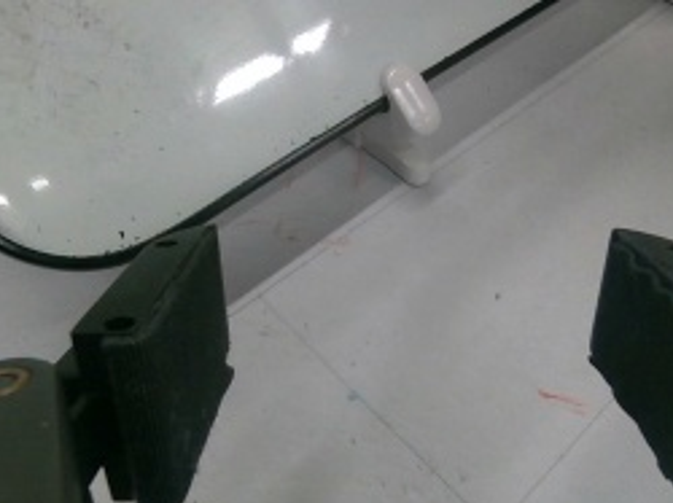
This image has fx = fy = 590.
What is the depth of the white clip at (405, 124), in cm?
19.9
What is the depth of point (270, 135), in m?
0.158
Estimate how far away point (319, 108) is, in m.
0.165
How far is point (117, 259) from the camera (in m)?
0.141
